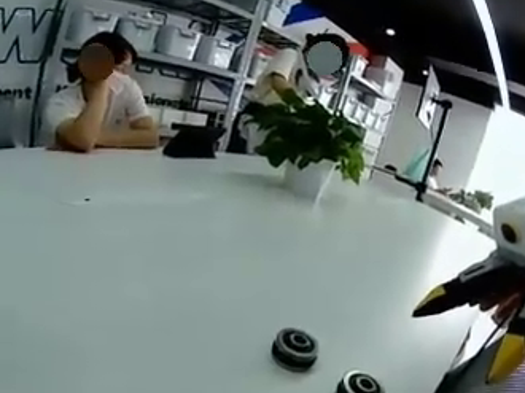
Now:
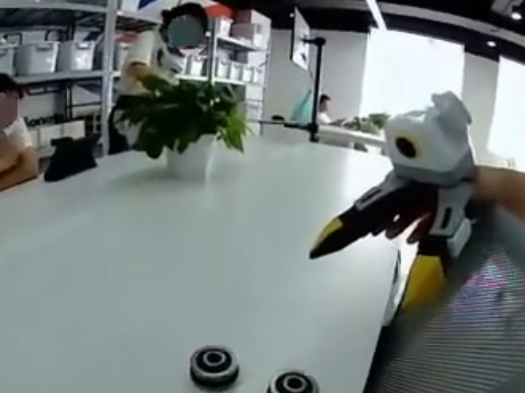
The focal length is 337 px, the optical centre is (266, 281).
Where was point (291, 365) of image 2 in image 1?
[366, 369]
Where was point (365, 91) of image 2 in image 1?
[476, 167]
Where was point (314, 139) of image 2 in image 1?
[419, 198]
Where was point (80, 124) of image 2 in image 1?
[202, 117]
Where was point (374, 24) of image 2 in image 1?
[499, 101]
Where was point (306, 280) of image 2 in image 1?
[394, 312]
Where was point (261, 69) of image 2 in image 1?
[385, 117]
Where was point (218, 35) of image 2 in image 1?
[352, 73]
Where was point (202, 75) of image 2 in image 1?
[329, 107]
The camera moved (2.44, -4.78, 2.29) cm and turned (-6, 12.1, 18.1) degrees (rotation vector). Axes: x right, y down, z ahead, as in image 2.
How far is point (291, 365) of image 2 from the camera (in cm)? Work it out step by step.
Match in image 1: (366, 369)
Lens distortion: too large to triangulate
Depth by eye ≈ 31.9 cm
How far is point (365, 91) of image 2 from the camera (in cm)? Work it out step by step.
Match in image 1: (476, 167)
Lens distortion: too large to triangulate
Depth by eye ≈ 476.7 cm
